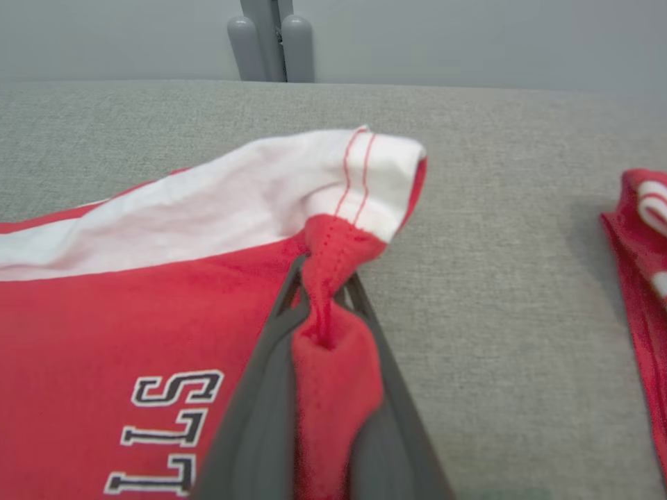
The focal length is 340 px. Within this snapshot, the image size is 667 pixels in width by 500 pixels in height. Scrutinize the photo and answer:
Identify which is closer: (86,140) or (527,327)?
(527,327)

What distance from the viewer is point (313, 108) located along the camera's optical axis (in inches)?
7.86

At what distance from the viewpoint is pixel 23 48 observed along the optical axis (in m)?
0.46

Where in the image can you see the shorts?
(55, 313)

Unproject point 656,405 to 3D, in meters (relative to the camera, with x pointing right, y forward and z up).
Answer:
(0.118, 0.121, -0.057)

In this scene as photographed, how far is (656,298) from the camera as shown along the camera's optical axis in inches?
5.16

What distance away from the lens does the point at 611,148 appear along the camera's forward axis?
7.18 inches

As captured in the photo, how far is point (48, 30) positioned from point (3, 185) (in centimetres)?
43.7

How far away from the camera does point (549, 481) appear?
11.3cm

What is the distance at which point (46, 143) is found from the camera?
0.602 feet

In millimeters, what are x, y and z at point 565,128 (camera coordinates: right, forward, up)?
(132, 190, 69)

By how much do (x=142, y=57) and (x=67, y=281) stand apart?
480mm

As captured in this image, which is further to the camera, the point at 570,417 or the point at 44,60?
the point at 44,60

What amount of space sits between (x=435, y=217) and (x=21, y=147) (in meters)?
0.23

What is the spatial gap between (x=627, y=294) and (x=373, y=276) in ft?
0.34

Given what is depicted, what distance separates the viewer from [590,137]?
0.19 metres

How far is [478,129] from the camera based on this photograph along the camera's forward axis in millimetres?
188

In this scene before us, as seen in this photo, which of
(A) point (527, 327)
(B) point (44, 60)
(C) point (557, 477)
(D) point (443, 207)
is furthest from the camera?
(B) point (44, 60)
